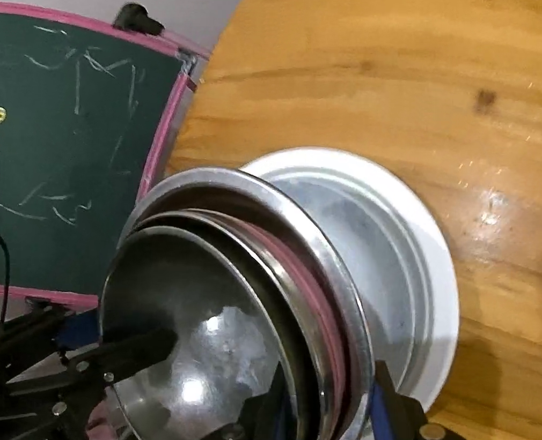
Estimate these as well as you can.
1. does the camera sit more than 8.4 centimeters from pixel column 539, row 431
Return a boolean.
True
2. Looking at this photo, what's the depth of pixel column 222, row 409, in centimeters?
I'd say 13.4 centimeters.
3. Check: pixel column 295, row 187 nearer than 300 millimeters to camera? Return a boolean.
True
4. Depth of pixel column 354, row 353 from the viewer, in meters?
Roughly 0.097 meters from the viewpoint.
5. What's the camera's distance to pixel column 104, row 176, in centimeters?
I'd say 54.8 centimeters.
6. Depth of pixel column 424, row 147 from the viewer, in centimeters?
20.3 centimeters from the camera.
